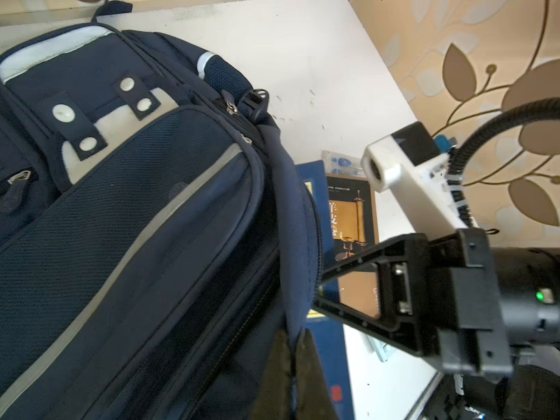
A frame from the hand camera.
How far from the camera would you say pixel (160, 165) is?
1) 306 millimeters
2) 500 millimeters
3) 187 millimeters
3
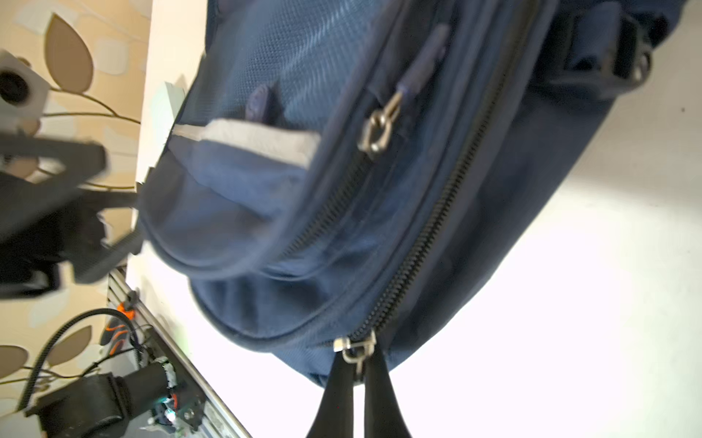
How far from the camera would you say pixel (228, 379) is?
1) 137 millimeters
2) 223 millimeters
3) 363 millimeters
3
